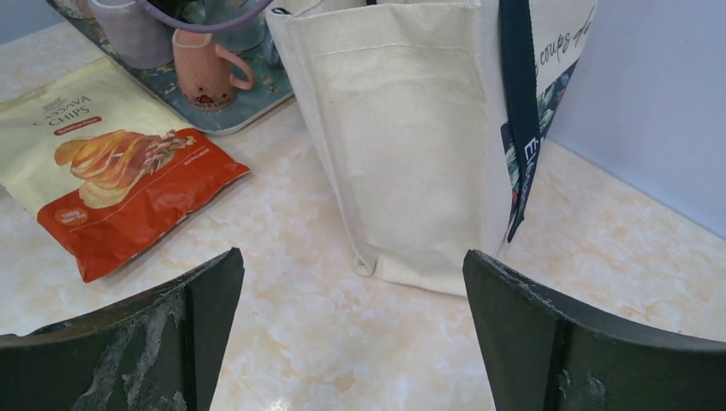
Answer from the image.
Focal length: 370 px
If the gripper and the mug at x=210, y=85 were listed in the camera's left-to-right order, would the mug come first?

yes

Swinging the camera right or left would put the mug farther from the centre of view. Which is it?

right

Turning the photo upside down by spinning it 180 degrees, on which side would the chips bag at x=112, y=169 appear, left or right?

right

